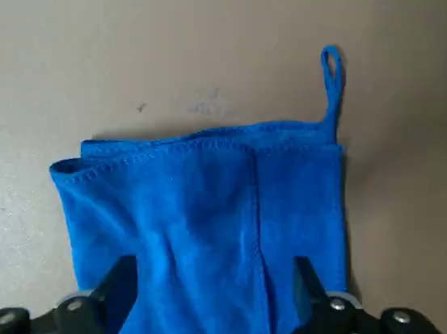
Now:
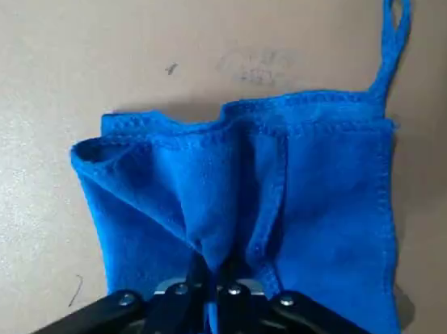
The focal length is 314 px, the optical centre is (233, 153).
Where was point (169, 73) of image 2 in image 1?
[139, 111]
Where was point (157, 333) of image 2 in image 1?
on the gripper
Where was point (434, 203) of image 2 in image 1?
[354, 195]
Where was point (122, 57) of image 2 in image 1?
[104, 102]
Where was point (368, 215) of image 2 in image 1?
[302, 207]
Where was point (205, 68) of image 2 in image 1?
[166, 105]
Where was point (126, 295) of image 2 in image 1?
on the gripper
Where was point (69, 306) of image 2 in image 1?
hidden
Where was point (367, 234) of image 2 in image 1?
[303, 223]
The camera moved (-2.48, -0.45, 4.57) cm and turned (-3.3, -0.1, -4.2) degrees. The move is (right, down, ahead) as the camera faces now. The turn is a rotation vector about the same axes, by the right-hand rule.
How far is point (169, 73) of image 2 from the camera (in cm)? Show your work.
In image 1: (139, 111)
Lens distortion: small
Without the rotation = (139, 111) rotated by (3.3, 0.1, 4.2) degrees = (143, 86)
Shift in x = 143 - 169 = -26 px
Pixels from centre = 143 - 233 = -90 px
Depth = (focal length * move right - pixels from centre * move ahead) / shift = (314 * (-2.48) - (-90) * 4.57) / (-26) = (-778.72 - (-411.3)) / (-26) = -367.42 / (-26) = 14.1 cm
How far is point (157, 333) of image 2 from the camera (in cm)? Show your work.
In image 1: it moves with the camera, so can't triangulate
Estimated depth ~ 7.9 cm
